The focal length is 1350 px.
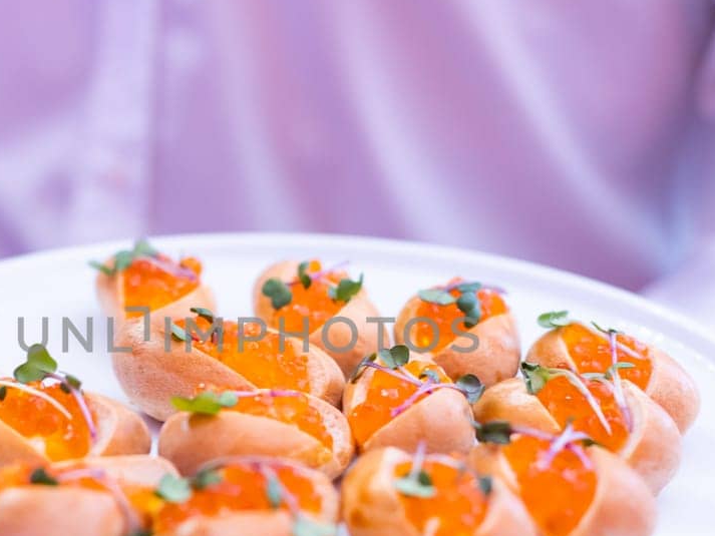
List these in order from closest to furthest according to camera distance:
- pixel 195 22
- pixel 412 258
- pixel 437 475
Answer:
pixel 437 475
pixel 412 258
pixel 195 22

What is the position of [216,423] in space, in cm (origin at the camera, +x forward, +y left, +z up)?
(62, 7, -7)

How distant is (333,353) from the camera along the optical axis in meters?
0.74

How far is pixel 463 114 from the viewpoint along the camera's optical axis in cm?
96

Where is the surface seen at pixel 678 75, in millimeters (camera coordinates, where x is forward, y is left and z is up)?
(953, -219, 131)

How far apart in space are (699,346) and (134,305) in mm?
298

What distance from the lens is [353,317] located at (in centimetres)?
74

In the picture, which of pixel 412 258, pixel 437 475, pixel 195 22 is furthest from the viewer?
pixel 195 22

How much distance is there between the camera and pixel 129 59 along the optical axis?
0.96 meters

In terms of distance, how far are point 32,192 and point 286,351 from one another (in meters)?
0.40

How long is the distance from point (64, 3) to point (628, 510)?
65 centimetres

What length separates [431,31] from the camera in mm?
937

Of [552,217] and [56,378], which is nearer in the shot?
[56,378]

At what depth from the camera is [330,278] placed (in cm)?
76

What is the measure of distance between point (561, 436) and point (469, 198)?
382mm

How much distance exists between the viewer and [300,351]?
70 cm

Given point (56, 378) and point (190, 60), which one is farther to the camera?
point (190, 60)

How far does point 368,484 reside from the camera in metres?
0.58

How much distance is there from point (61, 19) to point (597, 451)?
592 millimetres

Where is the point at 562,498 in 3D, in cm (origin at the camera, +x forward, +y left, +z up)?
(57, -9, -10)

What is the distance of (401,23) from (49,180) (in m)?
0.30

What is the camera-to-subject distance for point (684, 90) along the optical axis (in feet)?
3.18

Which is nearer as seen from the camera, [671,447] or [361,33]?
[671,447]
